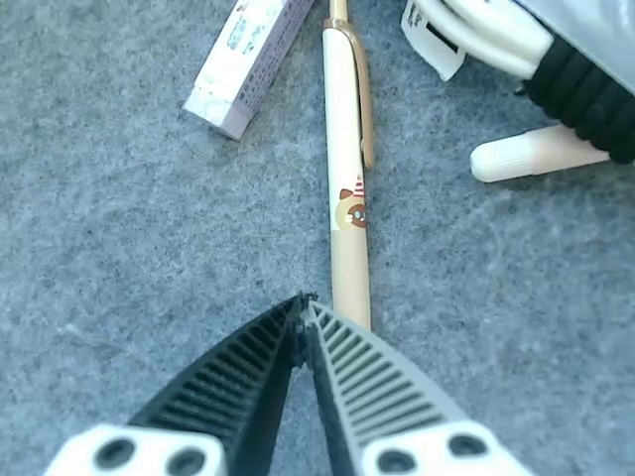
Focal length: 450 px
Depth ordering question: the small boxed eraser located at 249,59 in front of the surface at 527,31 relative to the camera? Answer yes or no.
No
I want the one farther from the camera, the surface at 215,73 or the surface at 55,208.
The farther one is the surface at 55,208.
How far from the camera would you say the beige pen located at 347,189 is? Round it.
5 inches from the camera.
